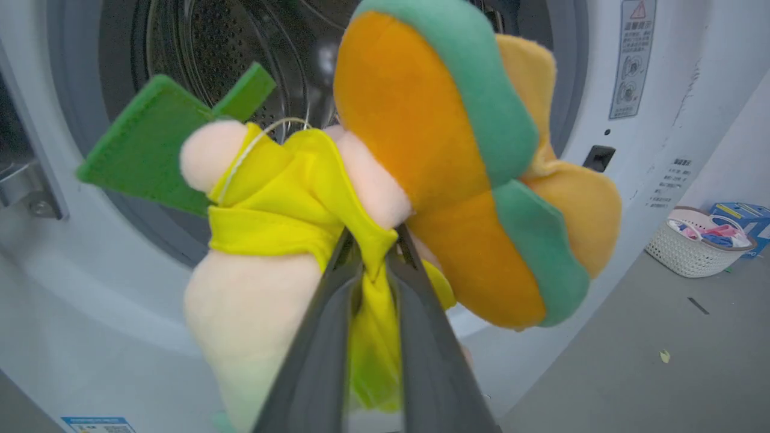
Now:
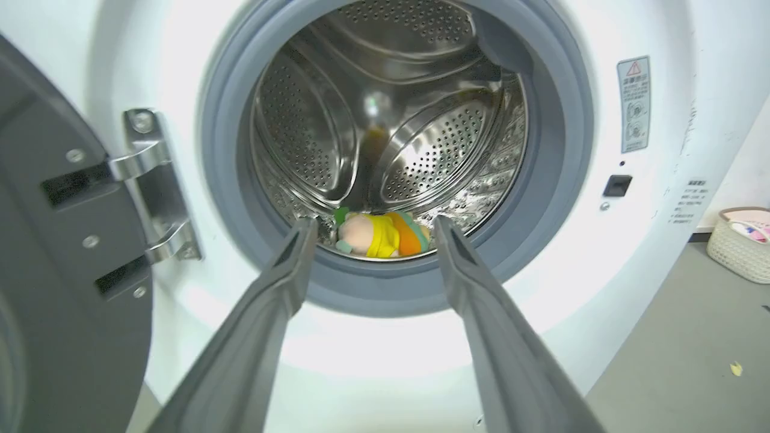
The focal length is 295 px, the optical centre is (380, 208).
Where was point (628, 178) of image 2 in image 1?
[610, 150]
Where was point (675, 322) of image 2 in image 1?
[614, 312]
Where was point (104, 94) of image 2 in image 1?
out of view
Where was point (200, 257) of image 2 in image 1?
[60, 215]
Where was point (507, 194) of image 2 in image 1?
hidden
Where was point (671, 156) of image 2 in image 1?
[662, 128]
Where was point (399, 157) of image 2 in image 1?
hidden
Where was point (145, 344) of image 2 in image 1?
out of view
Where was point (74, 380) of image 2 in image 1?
out of view
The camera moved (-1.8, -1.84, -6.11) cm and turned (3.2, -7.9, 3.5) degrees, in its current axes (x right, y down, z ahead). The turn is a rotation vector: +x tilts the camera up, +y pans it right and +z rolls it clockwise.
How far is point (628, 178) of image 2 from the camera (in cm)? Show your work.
In image 1: (610, 150)
Lens distortion: too large to triangulate
Depth ~ 27.0 cm
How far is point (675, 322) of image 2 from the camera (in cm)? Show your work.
In image 1: (614, 312)
Lens distortion: too large to triangulate
Depth ~ 70.4 cm
